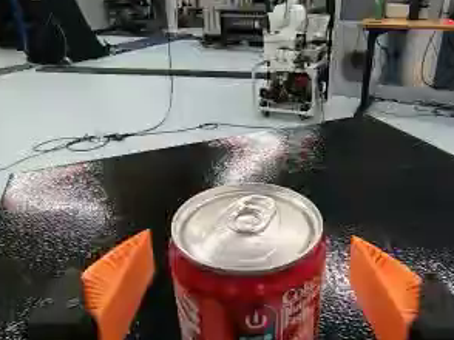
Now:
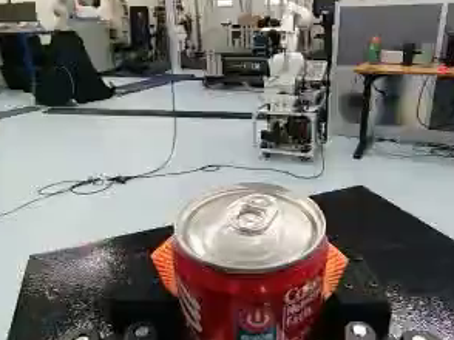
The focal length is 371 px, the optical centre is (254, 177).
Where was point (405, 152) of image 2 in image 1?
[407, 111]
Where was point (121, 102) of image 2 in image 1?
[116, 61]
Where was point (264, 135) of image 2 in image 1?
[264, 93]
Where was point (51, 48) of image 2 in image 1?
[42, 3]
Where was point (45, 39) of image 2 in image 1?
out of view
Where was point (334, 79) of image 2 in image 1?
[336, 37]
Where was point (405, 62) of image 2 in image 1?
[411, 16]
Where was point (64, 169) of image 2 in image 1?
[59, 126]
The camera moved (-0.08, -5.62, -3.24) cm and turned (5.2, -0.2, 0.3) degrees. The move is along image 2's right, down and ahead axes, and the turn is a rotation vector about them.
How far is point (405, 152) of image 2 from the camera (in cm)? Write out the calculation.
Match in image 1: (407, 111)
Lens distortion: small
With the camera's turn undone = (407, 111) rotated by (-5.2, 0.2, -0.3) degrees = (406, 144)
Disparity in y = 144 − 152 = -8 px, too small to triangulate
Depth by eye ≈ 316.7 cm
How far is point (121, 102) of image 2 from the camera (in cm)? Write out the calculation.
Match in image 1: (116, 61)
Lens distortion: small
With the camera's turn undone = (116, 61) rotated by (-5.2, 0.2, -0.3) degrees = (120, 98)
Disparity in y = 98 − 102 = -4 px, too small to triangulate
Depth by eye ≈ 518.3 cm
